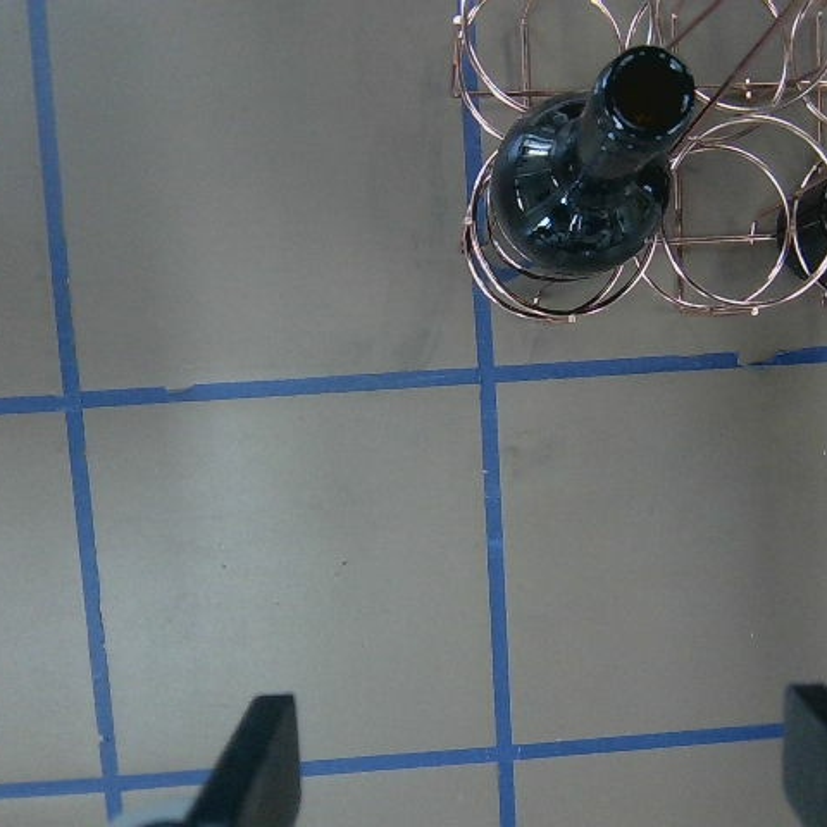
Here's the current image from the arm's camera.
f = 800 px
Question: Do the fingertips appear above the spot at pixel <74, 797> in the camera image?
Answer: Yes.

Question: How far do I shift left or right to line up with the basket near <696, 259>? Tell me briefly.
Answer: Looks like 4.7 inches to the right.

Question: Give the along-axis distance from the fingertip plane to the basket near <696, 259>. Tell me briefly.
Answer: Around 13.0 inches to go.

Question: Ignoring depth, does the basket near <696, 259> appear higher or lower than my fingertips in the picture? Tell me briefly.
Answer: The basket near <696, 259> is higher in the picture.

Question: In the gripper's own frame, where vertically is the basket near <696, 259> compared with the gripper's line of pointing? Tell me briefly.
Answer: Looks like 4.7 inches up.

